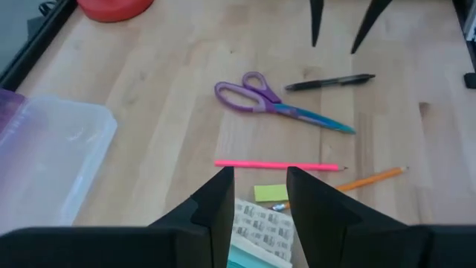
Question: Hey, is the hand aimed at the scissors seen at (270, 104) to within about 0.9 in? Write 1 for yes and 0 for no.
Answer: 0

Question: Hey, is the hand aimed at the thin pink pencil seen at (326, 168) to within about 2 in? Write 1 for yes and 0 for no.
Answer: 0

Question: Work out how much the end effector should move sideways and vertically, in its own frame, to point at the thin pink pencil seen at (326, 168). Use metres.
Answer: Right by 0.100 m, down by 0.090 m.

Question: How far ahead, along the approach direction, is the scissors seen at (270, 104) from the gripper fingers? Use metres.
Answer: 0.247 m.

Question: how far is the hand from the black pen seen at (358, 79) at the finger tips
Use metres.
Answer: 0.327 m.

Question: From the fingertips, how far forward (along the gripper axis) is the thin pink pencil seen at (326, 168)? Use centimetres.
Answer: 18.0 cm.

